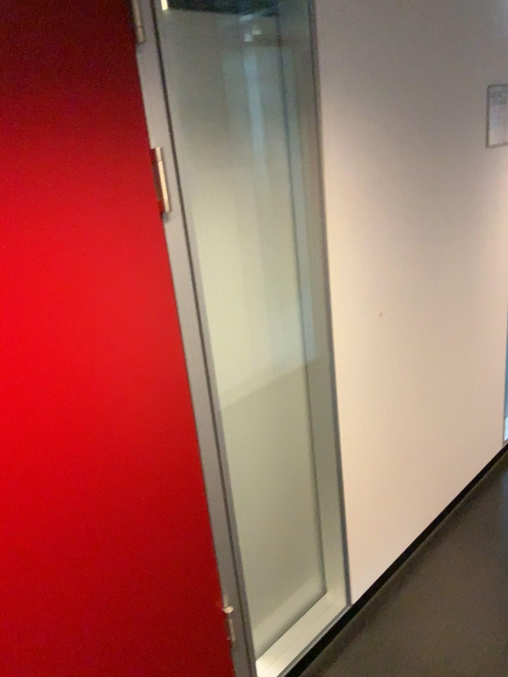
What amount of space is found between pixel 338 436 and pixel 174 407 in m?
0.67

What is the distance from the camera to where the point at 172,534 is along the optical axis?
4.21 ft

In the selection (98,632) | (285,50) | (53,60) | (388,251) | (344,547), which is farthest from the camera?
(344,547)

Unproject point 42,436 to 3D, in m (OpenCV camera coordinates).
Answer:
(-0.38, 0.19, 1.02)

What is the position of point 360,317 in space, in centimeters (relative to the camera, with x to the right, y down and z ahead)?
(32, -4, 170)

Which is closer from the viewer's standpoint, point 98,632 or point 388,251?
point 98,632

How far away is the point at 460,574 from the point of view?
2.09m

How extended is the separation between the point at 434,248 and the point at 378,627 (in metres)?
1.31

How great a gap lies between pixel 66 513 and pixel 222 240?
0.71 metres

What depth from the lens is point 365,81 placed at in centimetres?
152

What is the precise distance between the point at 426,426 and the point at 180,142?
148cm

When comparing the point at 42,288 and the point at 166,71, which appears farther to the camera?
the point at 166,71

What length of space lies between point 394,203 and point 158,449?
1047 mm

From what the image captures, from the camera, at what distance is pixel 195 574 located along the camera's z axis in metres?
1.36

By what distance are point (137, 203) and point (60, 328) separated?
0.91 feet

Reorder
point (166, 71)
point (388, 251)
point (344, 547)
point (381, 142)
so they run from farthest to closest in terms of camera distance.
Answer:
1. point (344, 547)
2. point (388, 251)
3. point (381, 142)
4. point (166, 71)

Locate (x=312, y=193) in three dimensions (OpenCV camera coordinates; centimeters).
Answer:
(16, -37, 150)

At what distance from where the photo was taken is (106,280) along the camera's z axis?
1066 millimetres

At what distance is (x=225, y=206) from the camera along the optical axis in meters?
1.38

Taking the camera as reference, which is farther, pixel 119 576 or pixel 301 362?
pixel 301 362

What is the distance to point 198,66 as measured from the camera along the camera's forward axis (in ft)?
4.00

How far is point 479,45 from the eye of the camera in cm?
195

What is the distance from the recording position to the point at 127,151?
105cm
